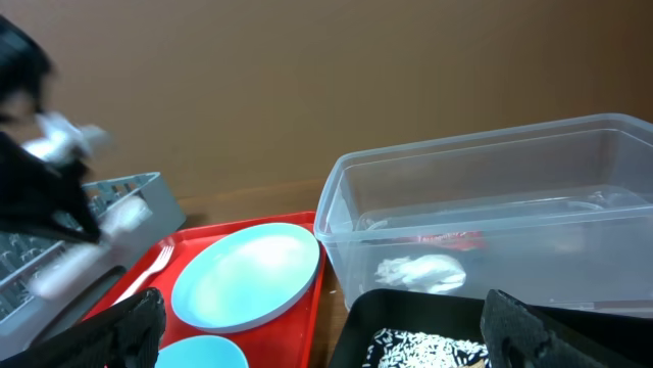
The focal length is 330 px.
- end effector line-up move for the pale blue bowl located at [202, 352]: Left 10 centimeters; down 18 centimeters.
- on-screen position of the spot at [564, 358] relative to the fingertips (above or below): Below.
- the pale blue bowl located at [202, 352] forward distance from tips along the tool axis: 12 centimeters.
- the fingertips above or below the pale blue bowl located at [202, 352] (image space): Above.
